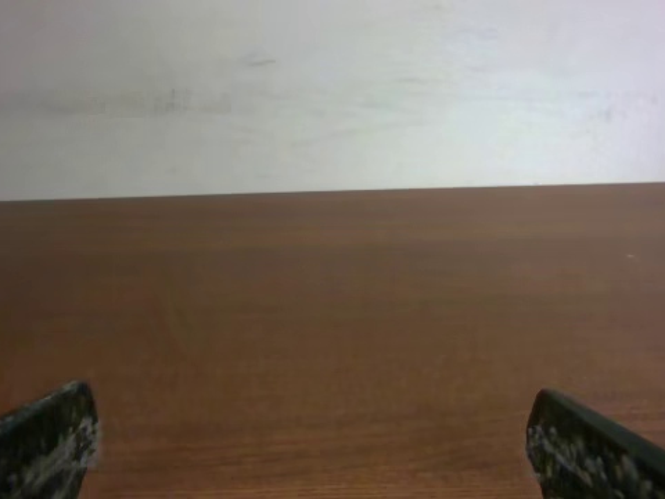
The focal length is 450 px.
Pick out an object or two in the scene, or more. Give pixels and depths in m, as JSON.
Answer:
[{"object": "pale wall", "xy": [320, 83], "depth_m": 0.558}]

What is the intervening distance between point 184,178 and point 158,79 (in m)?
0.128

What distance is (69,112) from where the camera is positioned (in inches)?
21.80

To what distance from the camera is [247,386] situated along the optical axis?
32.4cm

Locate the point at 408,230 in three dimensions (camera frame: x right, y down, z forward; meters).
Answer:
(0.088, -0.022, 0.532)

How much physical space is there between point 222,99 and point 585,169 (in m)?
0.506

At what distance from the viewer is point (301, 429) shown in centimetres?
29.3

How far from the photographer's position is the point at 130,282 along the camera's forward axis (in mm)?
440

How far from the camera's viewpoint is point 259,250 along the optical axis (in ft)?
1.620

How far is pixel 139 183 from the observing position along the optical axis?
60.7 cm

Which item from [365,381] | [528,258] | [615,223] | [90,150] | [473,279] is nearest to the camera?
[365,381]

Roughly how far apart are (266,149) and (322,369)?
13.69 inches

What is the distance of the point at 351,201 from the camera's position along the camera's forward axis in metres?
0.603

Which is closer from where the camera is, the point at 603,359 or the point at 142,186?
the point at 603,359

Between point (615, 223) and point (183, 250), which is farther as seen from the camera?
point (615, 223)

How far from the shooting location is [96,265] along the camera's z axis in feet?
1.528

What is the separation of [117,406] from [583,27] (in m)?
0.634

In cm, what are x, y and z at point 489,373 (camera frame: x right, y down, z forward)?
(11.7, 9.2, 33.6)
